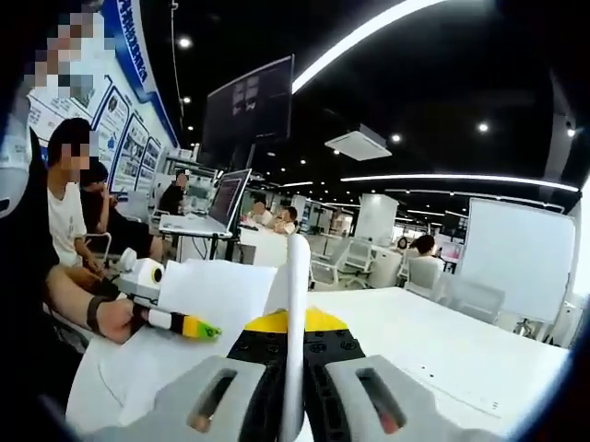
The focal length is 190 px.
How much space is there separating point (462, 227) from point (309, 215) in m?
3.65

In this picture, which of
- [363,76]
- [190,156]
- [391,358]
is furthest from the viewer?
[190,156]

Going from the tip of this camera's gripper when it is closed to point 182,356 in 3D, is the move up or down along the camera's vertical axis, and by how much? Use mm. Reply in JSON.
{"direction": "down", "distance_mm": 158}

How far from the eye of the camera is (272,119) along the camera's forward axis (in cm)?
61.7

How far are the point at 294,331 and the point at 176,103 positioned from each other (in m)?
4.35

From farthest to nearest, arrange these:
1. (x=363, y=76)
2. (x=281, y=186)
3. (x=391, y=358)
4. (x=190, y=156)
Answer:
(x=281, y=186), (x=190, y=156), (x=363, y=76), (x=391, y=358)

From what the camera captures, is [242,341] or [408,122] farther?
[408,122]

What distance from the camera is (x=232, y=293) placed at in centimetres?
28.0

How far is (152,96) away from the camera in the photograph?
1.83 m

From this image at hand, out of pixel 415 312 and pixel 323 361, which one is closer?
pixel 323 361

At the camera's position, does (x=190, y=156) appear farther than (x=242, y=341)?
Yes

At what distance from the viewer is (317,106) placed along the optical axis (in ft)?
9.05

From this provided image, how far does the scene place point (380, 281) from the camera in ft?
10.80

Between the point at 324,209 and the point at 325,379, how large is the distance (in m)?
5.14

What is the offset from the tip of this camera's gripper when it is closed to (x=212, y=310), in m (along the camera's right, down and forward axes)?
(-0.137, 0.076, 0.125)

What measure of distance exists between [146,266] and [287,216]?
2584 millimetres

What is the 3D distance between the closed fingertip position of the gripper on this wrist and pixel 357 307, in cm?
57.1

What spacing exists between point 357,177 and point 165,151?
15.888 feet

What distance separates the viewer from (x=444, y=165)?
9.993 ft

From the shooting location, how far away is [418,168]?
12.032 ft

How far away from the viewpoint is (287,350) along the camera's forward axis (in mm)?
69

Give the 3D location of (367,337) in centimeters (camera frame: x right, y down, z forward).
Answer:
(18.3, 29.0, 40.9)

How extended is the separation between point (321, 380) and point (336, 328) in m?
0.03

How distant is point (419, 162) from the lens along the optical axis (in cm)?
339.1

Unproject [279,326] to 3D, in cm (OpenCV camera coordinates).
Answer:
(-0.8, 4.9, 8.3)

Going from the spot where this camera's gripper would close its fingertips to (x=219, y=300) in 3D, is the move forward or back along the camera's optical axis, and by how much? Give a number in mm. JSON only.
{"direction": "forward", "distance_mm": 139}

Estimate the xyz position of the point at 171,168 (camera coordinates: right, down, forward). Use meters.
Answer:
(-3.264, -1.465, 4.184)
